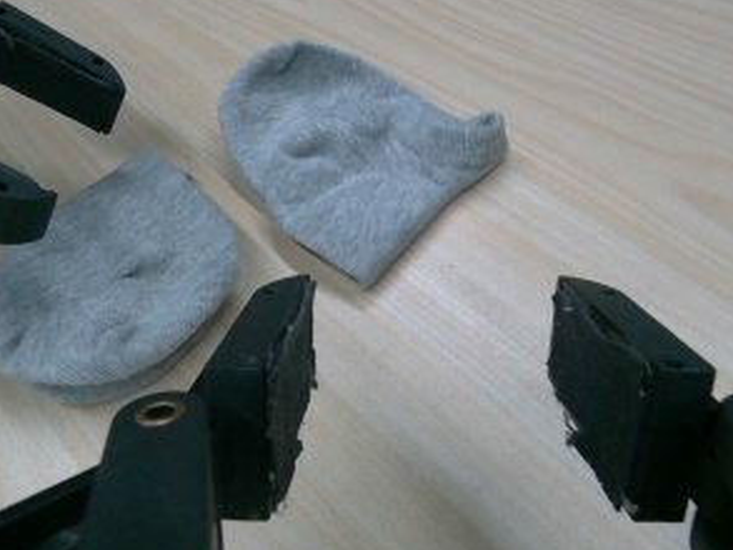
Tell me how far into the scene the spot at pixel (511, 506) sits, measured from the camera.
Around 13.5 centimeters.
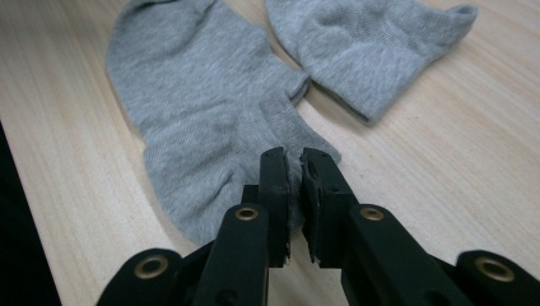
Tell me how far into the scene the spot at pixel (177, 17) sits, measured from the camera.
Around 15.3 centimeters.
